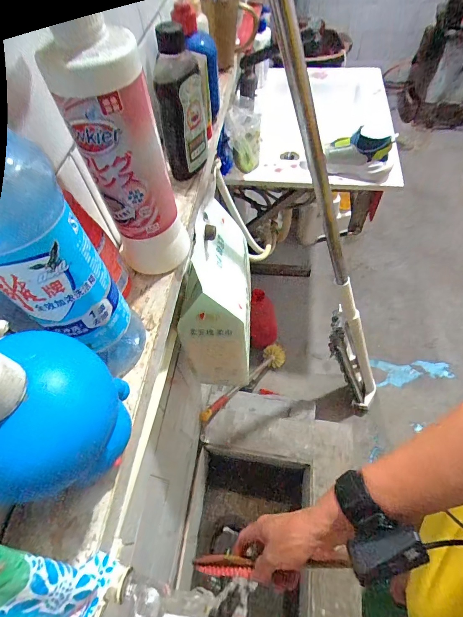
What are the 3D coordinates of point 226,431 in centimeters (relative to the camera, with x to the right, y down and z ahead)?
(-1.5, 35.1, 93.4)

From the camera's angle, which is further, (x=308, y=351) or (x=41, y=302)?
(x=308, y=351)

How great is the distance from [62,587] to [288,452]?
819 mm

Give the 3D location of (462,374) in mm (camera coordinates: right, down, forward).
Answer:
(868, 249, 1232)

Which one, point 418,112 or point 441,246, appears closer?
point 441,246

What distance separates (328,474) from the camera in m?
0.855

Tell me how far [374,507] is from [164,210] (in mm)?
364

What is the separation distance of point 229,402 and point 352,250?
0.973 metres

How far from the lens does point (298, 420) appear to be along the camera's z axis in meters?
0.951

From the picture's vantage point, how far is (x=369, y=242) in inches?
58.57

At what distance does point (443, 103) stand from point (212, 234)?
256.0 centimetres

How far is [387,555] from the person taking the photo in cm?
31.7

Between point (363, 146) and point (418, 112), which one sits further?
point (418, 112)

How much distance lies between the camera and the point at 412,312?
1.361 meters

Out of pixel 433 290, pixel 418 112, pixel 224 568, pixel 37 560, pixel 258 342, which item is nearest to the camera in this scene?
pixel 37 560

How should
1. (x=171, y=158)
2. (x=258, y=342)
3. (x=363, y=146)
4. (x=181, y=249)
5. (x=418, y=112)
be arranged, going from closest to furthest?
(x=181, y=249), (x=171, y=158), (x=363, y=146), (x=258, y=342), (x=418, y=112)

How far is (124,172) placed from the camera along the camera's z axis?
0.797 feet

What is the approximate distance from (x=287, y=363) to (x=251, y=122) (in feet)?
2.829

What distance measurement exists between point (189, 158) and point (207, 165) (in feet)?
0.162

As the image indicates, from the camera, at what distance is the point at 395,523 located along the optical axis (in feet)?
1.077

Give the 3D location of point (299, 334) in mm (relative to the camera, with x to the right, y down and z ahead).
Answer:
(268, 101, 1293)

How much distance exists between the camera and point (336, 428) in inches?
36.96

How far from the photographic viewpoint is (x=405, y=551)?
31.3cm
